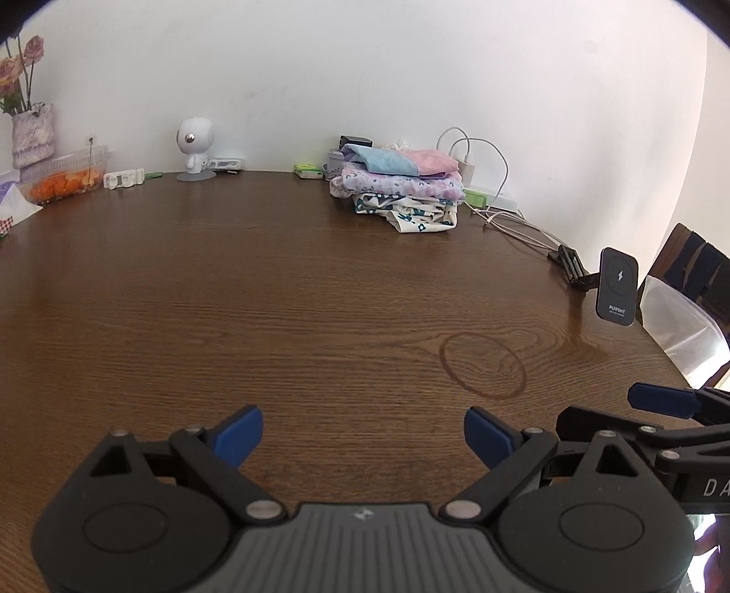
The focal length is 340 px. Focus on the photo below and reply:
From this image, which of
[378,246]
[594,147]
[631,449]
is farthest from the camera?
[594,147]

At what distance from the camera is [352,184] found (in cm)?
45.7

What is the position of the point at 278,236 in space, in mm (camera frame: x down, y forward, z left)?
(-115, 397, 106)

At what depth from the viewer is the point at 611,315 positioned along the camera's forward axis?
32.7cm

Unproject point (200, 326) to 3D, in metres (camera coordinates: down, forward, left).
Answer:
(-0.003, 0.248, 0.130)

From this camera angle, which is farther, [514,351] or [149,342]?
[514,351]

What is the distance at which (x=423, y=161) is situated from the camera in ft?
1.524

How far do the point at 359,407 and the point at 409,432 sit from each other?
1.39 inches

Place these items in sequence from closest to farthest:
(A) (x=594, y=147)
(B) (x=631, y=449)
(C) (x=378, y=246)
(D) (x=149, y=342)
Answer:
(B) (x=631, y=449)
(D) (x=149, y=342)
(C) (x=378, y=246)
(A) (x=594, y=147)

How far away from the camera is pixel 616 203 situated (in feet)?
2.588

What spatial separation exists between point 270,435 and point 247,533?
0.142m

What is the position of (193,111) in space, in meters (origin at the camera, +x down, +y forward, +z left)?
(-0.487, 0.569, 0.381)

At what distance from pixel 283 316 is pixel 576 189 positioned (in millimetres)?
914

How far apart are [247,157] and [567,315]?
0.700m

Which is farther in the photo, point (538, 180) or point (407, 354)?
point (538, 180)

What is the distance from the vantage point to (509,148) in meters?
0.695

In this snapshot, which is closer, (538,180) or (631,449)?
(631,449)

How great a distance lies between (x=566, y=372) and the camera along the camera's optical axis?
27.6 centimetres

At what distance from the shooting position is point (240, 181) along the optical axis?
58.2cm

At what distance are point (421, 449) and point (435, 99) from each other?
734 millimetres

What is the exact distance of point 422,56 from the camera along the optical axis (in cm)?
55.2

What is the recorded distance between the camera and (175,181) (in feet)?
1.857

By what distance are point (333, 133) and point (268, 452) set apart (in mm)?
692
